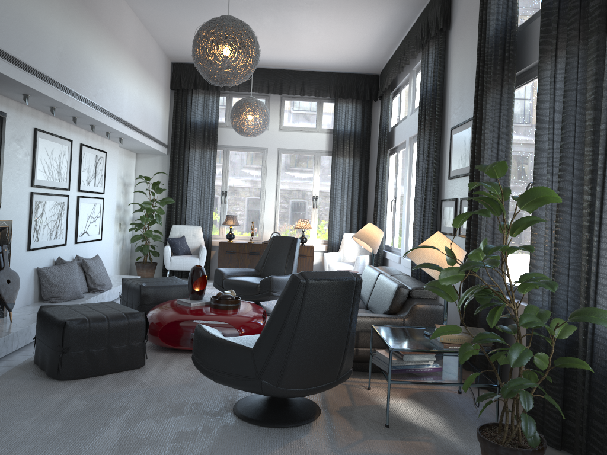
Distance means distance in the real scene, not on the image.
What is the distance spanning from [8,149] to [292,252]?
294 centimetres

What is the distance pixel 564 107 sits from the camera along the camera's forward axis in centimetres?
261

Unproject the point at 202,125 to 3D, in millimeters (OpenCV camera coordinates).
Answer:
(-1541, -1238, 8010)

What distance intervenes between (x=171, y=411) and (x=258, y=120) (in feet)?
15.4

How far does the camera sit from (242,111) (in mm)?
6464

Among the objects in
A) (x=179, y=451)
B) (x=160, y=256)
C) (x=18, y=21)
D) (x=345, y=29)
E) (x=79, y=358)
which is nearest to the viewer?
(x=179, y=451)

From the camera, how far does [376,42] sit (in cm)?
669

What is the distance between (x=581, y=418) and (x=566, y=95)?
1.52 metres

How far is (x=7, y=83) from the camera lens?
12.0 feet

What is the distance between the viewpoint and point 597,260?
2.25m

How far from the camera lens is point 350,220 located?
811cm

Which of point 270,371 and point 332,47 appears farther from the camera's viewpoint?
point 332,47

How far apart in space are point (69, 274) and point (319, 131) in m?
4.45

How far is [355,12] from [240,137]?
10.1ft

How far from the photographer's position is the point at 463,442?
8.48 feet

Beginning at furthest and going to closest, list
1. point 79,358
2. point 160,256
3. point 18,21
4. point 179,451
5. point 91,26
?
1. point 160,256
2. point 91,26
3. point 18,21
4. point 79,358
5. point 179,451

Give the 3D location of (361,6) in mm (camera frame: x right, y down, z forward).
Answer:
(618, -2116, 5563)

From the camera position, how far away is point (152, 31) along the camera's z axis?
21.9 feet

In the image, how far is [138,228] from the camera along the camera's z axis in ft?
24.4

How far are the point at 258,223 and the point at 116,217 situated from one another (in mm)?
2096

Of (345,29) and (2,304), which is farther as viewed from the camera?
(345,29)

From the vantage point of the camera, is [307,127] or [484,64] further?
[307,127]

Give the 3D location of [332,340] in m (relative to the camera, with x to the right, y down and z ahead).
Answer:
(0.14, 0.65, 2.53)
